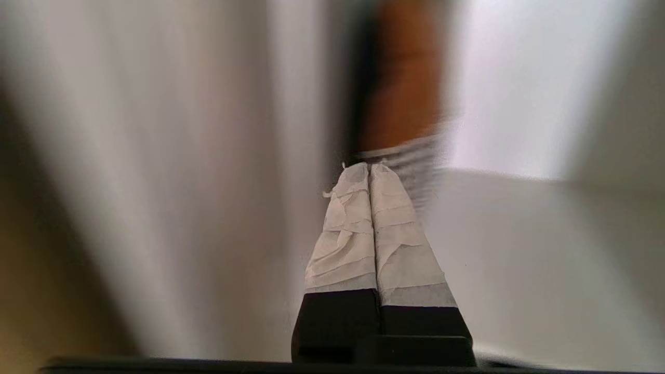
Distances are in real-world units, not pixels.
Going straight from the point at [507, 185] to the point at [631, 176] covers 23 centimetres.
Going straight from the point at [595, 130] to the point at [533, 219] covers 21 centimetres.
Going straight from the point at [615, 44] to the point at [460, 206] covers 38 centimetres.
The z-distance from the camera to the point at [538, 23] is 58 centimetres.
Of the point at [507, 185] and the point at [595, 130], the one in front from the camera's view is the point at [595, 130].
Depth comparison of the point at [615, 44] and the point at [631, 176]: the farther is the point at [631, 176].
